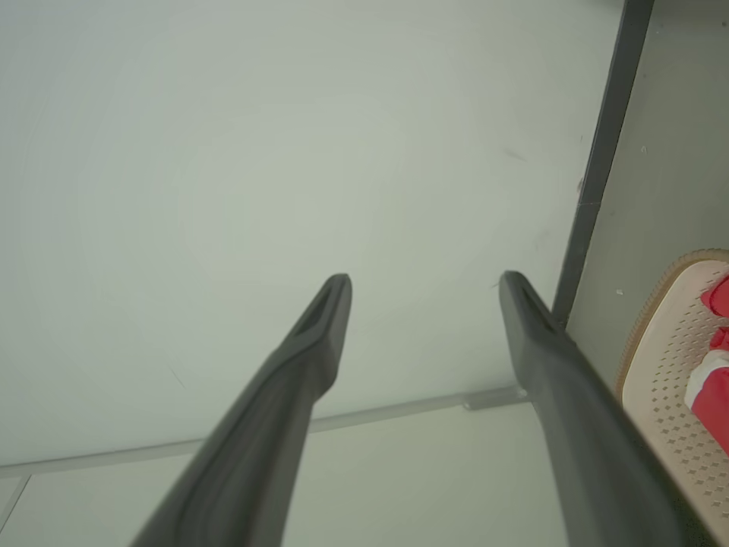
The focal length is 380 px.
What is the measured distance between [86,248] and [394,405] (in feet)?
2.22

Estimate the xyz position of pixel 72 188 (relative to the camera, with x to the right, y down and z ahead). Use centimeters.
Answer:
(-39.0, -11.4, 53.5)

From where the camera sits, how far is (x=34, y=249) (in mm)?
579

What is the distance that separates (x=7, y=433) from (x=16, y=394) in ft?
0.43

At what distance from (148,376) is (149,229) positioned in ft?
1.06

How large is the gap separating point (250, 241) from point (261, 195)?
8.3cm

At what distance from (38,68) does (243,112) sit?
22.5 cm

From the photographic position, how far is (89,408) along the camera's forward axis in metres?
0.79

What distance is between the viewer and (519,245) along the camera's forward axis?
67.2 cm

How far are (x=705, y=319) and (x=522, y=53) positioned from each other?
40.4 centimetres

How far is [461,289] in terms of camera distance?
72.1 cm

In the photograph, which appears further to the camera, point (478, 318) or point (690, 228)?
point (478, 318)

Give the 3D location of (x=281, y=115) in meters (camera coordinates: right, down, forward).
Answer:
(-0.108, -0.209, 0.508)

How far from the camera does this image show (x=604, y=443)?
0.06 meters

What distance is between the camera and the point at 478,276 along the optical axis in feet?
2.31

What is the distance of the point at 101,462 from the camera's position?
2.752ft

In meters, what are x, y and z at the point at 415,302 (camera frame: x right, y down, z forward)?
(0.101, 0.057, 0.728)

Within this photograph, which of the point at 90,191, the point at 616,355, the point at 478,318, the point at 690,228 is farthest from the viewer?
the point at 478,318

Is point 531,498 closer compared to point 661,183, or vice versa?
point 661,183

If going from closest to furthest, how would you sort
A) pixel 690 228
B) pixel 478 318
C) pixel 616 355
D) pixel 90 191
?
pixel 690 228
pixel 90 191
pixel 616 355
pixel 478 318

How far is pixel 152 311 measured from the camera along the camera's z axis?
669 mm

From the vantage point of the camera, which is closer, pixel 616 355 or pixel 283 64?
pixel 283 64

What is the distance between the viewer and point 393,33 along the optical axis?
461mm
